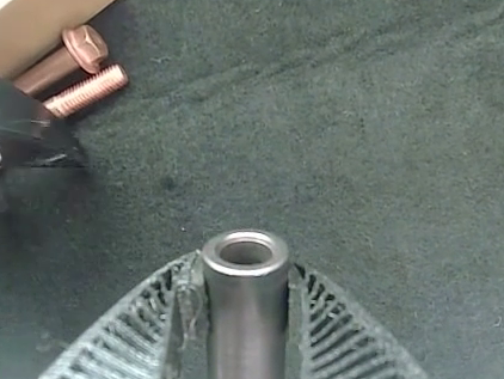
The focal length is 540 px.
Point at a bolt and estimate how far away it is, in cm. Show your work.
Pixel: (84, 52)
Edges: (42, 90), (98, 33)
Size in the image = √((98 − 42)² + (90 − 33)²) = 80 px
True size ≈ 3.6 cm
Distance from the camera = focal length × true size ÷ size in the image = 540 × 3.6 ÷ 80 = 24.3 cm
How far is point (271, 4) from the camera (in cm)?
22.5
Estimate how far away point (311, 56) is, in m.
0.22
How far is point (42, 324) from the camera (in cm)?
23.7
